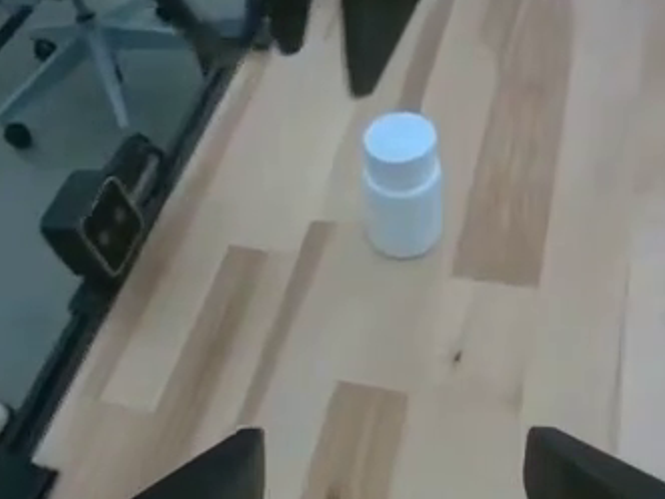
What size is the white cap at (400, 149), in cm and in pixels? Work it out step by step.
Actual size ~ 3.9 cm
Edge pixels: (400, 113), (400, 191)
Apparent size = 191 - 113 = 78 px
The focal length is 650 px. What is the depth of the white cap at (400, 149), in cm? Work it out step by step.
Distance from the camera = focal length * actual size / apparent size = 650 * 3.9 / 78 = 32.5 cm
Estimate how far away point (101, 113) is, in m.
1.852
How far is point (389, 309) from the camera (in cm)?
34.6
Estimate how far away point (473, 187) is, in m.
0.384
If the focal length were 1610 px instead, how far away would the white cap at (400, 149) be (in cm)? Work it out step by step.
Distance from the camera = focal length * actual size / apparent size = 1610 * 3.9 / 78 = 80.5 cm
